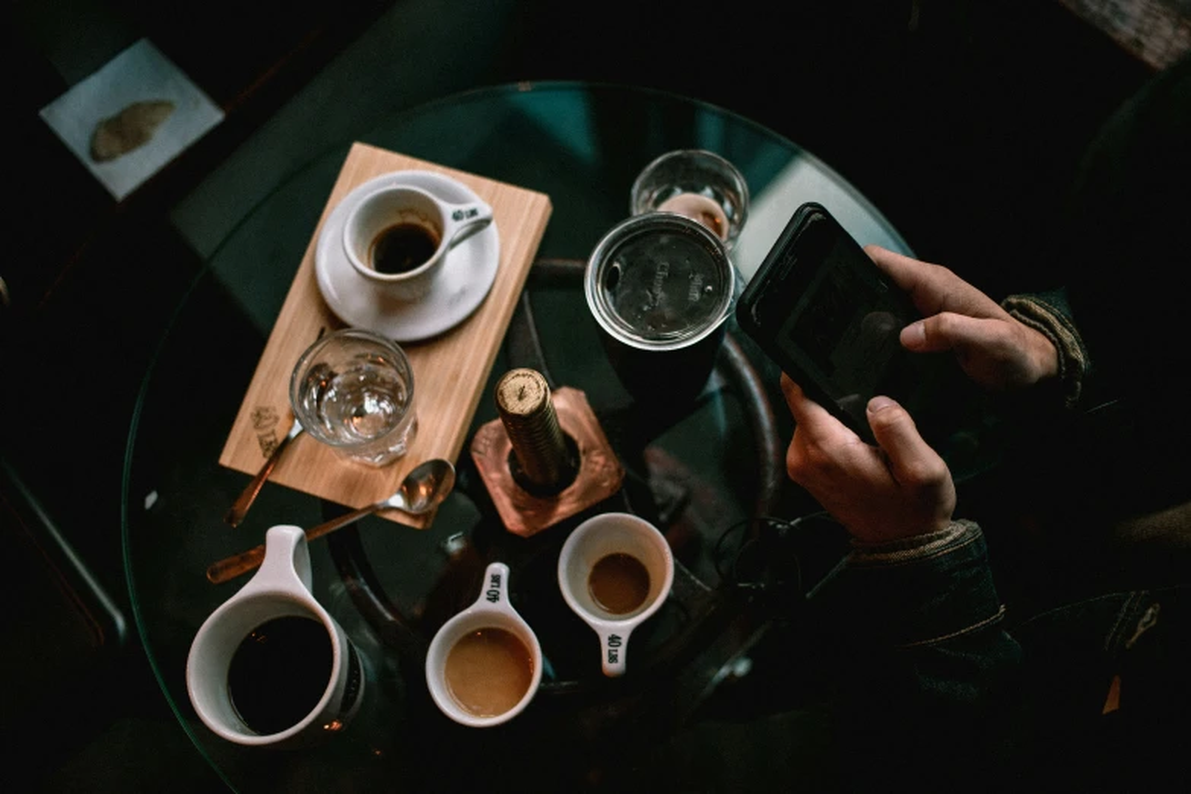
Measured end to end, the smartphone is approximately 14.3 cm.
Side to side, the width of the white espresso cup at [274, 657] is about 9.7 cm.
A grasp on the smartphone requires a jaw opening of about 8.0 cm.
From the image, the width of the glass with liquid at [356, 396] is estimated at 8.0 cm.
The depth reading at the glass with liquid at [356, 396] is 63.8 cm.
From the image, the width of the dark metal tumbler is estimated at 8.4 cm.
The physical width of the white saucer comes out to 12.1 cm.
